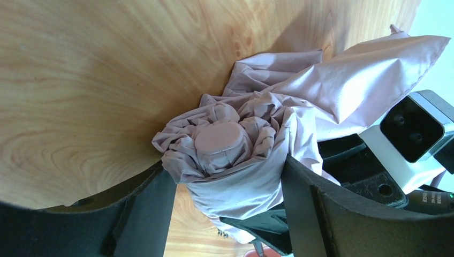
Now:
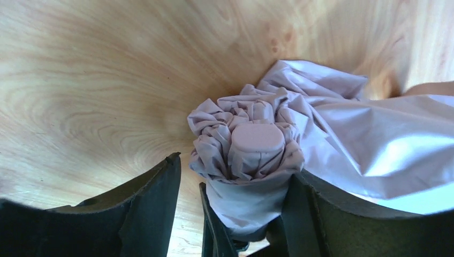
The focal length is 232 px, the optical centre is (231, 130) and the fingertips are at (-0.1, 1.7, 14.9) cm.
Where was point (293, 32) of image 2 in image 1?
[253, 37]
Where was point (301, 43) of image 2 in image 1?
[259, 48]
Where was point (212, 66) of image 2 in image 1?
[182, 70]
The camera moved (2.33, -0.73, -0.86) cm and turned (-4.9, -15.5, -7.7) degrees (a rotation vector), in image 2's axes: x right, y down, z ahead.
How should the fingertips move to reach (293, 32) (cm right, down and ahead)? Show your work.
Match in image 1: (253, 37)
Lens distortion: small
Without the rotation = (253, 37) rotated by (4.9, 15.5, 7.7) degrees = (338, 14)
Disparity in x = 338 - 293 = 45 px
Pixels from centre = 338 - 231 = 107 px
Depth = (focal length * move right - pixels from centre * move ahead) / disparity = (232 * 2.33 - 107 * (-0.86)) / 45 = (540.56 - (-92.02)) / 45 = 632.58 / 45 = 14.1 cm
Right of the camera = (x - centre x) * depth / focal length = (293 - 231) * 14.1 / 232 = 3.8 cm
Down from the camera = (y - centre y) * depth / focal length = (32 - 130) * 14.1 / 232 = -6.0 cm
Offset = (right, down, depth) - fingertips = (3.8, -6.0, 14.1) - (-0.1, 1.7, 14.9) = (3.9, -7.7, -0.8) cm
Would the fingertips close on that exact spot? no
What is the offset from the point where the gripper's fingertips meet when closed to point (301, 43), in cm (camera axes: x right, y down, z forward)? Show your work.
Match in image 1: (259, 48)
Lens distortion: small
Without the rotation = (259, 48) rotated by (4.9, 15.5, 7.7) degrees = (343, 27)
Disparity in x = 343 - 301 = 42 px
Pixels from centre = 343 - 231 = 112 px
Depth = (focal length * move right - pixels from centre * move ahead) / disparity = (232 * 2.33 - 112 * (-0.86)) / 42 = (540.56 - (-96.32)) / 42 = 636.88 / 42 = 15.2 cm
Right of the camera ≈ 4.7 cm
Down from the camera ≈ -5.8 cm
Offset = (right, down, depth) - fingertips = (4.7, -5.8, 15.2) - (-0.1, 1.7, 14.9) = (4.8, -7.5, 0.3) cm
Would the fingertips close on that exact spot? no
